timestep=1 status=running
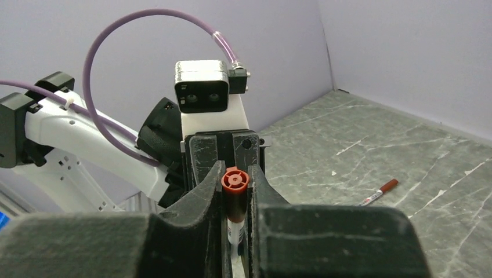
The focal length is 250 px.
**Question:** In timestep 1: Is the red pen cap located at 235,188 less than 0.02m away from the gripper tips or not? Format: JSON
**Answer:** {"estimate": false}

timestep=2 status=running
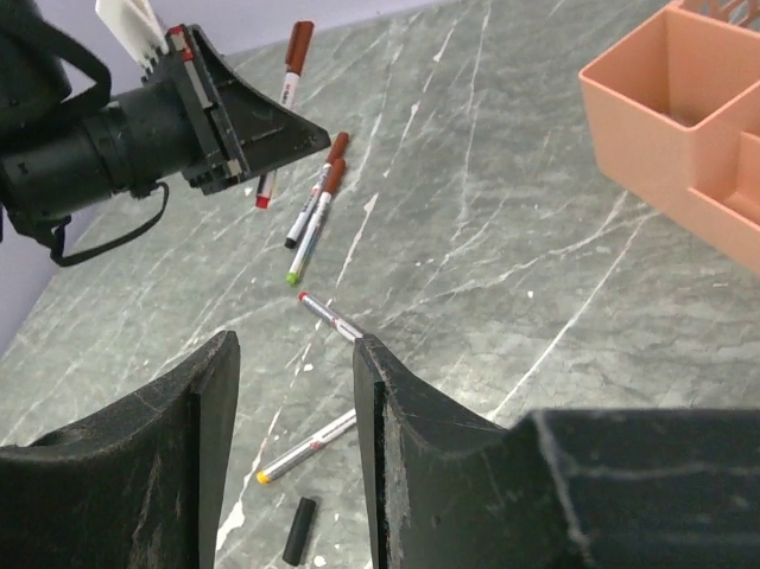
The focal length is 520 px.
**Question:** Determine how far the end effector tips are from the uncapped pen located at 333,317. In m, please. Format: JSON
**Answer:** {"estimate_m": 0.276}

